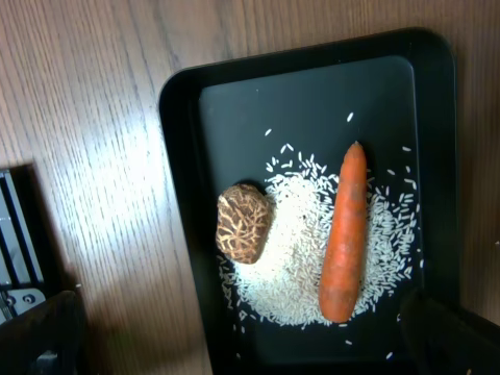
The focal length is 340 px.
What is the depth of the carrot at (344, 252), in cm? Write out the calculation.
Real span ≈ 13.3 cm
Edge pixels: (334, 320), (361, 145)
Span in pixels = √((361 - 334)² + (320 - 145)²) = 177 px
Distance from the camera = focal length · real span / span in pixels = 340 · 13.3 / 177 = 25.5 cm
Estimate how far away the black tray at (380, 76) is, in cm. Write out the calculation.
Real span ≈ 18.9 cm
Edge pixels: (187, 240), (456, 191)
Span in pixels = √((456 - 187)² + (240 - 191)²) = 273 px
Distance from the camera = focal length · real span / span in pixels = 340 · 18.9 / 273 = 23.5 cm
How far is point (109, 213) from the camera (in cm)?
29.8
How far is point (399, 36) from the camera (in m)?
0.205
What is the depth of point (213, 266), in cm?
28.6
